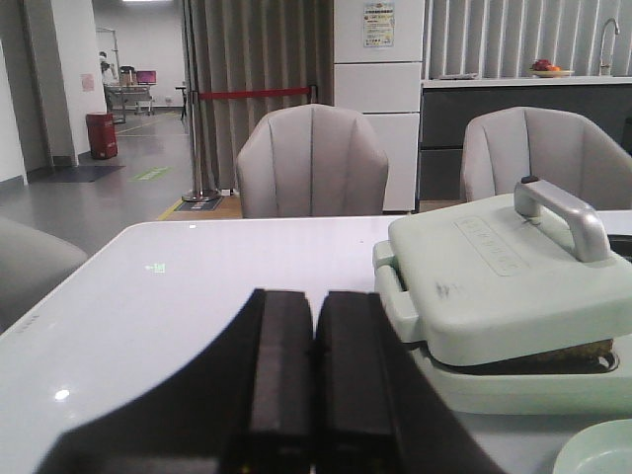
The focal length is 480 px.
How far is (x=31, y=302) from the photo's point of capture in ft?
2.325

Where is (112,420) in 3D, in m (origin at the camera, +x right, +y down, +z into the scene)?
(-0.028, 0.028, 0.066)

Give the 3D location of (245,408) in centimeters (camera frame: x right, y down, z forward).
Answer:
(-1.1, 3.0, 7.5)

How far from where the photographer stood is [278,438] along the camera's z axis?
7.1 cm

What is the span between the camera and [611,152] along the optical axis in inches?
51.63

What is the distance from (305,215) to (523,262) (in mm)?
1299

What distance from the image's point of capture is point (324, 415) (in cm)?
7.5

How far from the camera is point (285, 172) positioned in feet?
5.398

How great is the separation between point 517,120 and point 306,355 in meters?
1.480

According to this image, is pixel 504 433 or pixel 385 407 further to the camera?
pixel 504 433

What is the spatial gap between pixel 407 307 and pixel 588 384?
0.139 meters

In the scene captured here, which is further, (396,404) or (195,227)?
(195,227)

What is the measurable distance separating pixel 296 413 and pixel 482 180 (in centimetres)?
133.7

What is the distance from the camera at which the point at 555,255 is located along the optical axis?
1.321ft

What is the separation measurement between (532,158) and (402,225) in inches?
40.06

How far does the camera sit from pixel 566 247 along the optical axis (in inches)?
16.05

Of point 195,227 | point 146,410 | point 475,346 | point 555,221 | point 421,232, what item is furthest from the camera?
point 195,227

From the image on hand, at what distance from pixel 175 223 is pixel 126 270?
0.746 feet

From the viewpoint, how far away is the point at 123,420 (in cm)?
6.6

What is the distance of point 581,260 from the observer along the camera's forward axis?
1.261 feet

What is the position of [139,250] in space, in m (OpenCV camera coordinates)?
(-0.292, 0.058, 0.802)

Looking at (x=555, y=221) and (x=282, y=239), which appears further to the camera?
(x=282, y=239)

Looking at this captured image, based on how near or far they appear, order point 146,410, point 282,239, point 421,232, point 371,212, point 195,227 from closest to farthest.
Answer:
point 146,410 → point 421,232 → point 282,239 → point 195,227 → point 371,212
